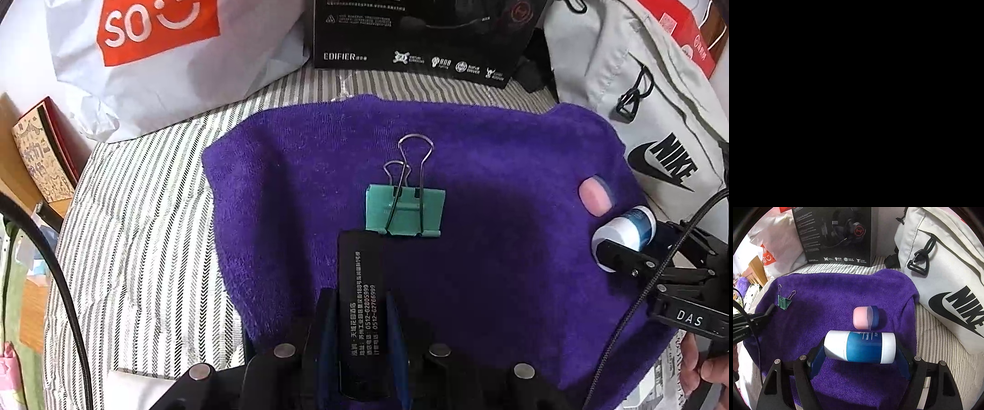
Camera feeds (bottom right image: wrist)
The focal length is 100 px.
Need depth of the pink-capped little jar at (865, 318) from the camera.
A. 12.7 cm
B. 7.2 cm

A. 12.7 cm

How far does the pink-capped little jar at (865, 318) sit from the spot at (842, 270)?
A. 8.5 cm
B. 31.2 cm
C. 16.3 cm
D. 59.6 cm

C. 16.3 cm

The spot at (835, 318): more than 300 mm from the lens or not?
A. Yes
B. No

B. No

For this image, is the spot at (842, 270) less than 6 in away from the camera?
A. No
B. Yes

A. No

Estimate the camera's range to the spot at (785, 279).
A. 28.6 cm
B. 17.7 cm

B. 17.7 cm

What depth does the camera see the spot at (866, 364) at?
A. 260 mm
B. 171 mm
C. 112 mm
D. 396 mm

C. 112 mm

